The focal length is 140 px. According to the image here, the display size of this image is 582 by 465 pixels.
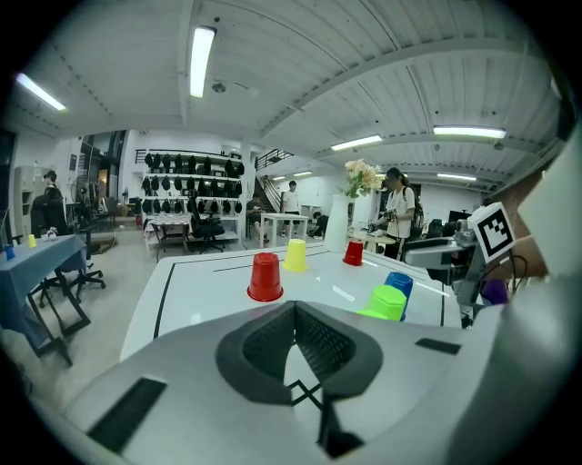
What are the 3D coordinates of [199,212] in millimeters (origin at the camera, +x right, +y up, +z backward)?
(-1819, 432, -2404)

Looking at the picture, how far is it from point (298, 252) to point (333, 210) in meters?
0.29

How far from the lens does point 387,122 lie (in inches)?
75.28

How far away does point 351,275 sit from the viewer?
0.36 meters

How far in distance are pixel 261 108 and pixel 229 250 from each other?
2.93 metres

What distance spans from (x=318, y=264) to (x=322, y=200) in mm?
4853

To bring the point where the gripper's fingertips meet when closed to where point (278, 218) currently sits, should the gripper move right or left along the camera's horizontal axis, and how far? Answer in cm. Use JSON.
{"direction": "left", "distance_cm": 23.5}

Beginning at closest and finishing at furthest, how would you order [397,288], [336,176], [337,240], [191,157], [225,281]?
1. [397,288]
2. [225,281]
3. [337,240]
4. [191,157]
5. [336,176]

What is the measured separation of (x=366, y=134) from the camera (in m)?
2.58

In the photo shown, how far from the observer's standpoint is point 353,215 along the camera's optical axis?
15.348 ft

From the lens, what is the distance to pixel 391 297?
151mm

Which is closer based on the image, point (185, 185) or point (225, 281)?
point (225, 281)

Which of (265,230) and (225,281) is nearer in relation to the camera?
(225,281)

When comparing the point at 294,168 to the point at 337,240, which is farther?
the point at 294,168

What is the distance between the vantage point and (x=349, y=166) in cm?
45.6

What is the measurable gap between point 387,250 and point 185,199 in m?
3.38

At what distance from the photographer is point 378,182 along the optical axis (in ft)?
1.49

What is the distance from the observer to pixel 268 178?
530.9 centimetres

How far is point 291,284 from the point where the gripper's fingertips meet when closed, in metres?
0.20

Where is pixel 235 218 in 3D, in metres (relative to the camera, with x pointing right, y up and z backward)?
(-1.276, 0.375, -3.006)

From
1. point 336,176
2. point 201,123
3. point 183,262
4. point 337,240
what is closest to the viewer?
point 183,262

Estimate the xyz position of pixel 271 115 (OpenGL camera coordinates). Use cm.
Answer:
(-43.3, 255.8, -238.3)

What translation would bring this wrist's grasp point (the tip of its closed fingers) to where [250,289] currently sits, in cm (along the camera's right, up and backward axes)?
(-8.5, -5.0, -13.3)

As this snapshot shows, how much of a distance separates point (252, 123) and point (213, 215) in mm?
2380

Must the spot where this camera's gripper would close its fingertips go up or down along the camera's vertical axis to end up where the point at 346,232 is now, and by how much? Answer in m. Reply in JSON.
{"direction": "up", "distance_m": 0.065}

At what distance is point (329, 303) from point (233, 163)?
3.16 m

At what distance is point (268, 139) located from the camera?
10.807 feet
